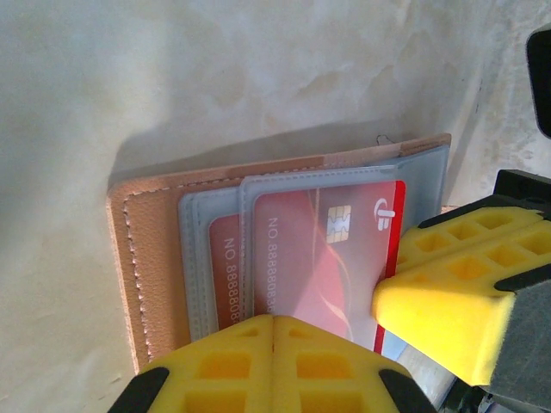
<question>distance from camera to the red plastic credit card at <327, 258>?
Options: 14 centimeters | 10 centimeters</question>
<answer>10 centimeters</answer>
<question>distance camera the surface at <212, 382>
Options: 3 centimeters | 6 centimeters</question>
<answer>6 centimeters</answer>
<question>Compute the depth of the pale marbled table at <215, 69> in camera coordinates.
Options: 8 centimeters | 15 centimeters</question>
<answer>8 centimeters</answer>
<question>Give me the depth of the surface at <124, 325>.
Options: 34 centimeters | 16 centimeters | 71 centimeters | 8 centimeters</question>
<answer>8 centimeters</answer>
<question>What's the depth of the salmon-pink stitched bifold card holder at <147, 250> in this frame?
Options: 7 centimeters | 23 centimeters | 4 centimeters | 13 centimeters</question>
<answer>7 centimeters</answer>
